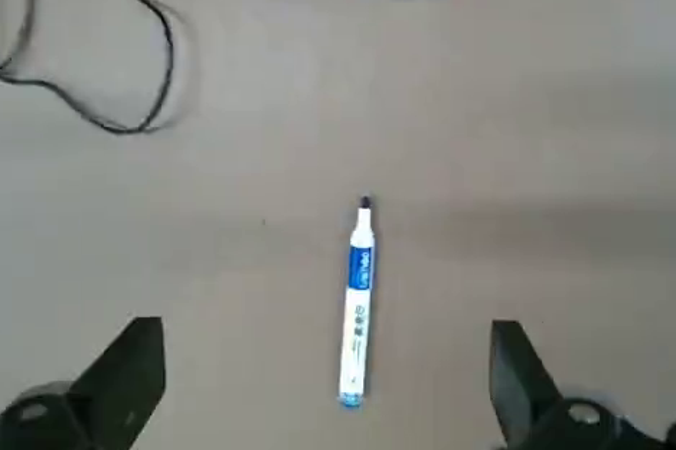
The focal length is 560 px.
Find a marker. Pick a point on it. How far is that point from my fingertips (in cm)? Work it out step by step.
Where the fingertips would meet: pixel (330, 328), depth ≈ 15.6 cm
Marker: pixel (355, 329), depth ≈ 35.3 cm
Ahead = object depth - fingertip depth = 35.3 - 15.6 = 19.7 cm
Right of the fingertips ≈ 0.5 cm
Down from the fingertips ≈ 6.5 cm
Straight-line distance = √(ahead² + right² + down²) = √(19.7² + 0.5² + 6.5²) = 20.8 cm
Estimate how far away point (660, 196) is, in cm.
32.6
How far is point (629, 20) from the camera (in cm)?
31.9
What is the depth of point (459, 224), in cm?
34.7
